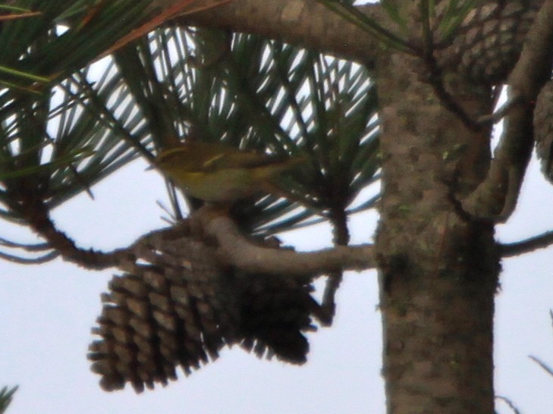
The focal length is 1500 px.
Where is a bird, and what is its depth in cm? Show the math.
Location: (221, 170)
Endpoints: (152, 165), (301, 162)
Size in the image = sqrt((301 - 152)^2 + (165 - 162)^2) = 149 px
Actual size: about 10.0 cm
Depth = focal length * actual size / size in the image = 1500 * 10.0 / 149 = 100.7 cm
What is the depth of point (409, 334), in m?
0.81
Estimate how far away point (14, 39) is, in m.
0.71
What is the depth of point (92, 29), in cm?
72.7
